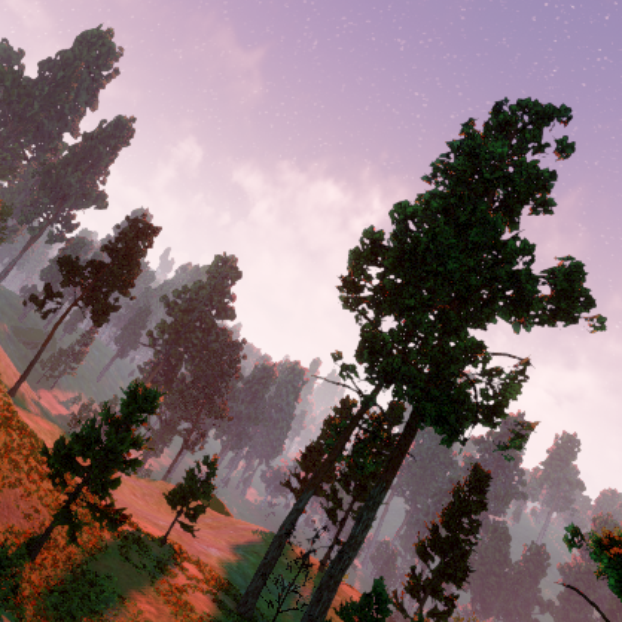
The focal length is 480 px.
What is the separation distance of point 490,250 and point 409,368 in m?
9.35

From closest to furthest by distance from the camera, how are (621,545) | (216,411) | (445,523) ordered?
(621,545) → (445,523) → (216,411)

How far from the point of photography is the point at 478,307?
3337cm

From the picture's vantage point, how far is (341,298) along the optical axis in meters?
35.4

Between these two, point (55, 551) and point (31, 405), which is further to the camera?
point (31, 405)

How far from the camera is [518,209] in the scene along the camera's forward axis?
38.6 meters

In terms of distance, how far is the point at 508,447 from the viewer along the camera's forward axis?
25.9 meters

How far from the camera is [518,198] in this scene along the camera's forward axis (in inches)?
1488

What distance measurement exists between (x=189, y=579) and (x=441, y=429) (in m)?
16.8

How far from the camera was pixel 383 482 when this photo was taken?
31963 mm

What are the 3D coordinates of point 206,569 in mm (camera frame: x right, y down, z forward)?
(-7204, 16877, 33413)

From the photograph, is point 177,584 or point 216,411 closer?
point 177,584

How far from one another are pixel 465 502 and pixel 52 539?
33.0m

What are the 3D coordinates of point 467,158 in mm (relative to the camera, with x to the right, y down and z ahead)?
(11727, -11799, 36697)

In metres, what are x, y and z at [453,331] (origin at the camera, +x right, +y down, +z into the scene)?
(9.37, 1.06, 34.07)

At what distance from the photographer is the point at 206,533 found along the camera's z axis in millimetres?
45665

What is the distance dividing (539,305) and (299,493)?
36.4m

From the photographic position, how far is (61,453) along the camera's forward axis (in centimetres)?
2154

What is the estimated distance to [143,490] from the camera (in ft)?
171

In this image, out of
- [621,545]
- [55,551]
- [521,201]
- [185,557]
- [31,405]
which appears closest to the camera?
[621,545]

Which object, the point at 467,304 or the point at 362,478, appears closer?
the point at 467,304

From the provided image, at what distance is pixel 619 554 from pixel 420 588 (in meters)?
31.8

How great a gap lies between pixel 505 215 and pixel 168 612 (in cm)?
3421
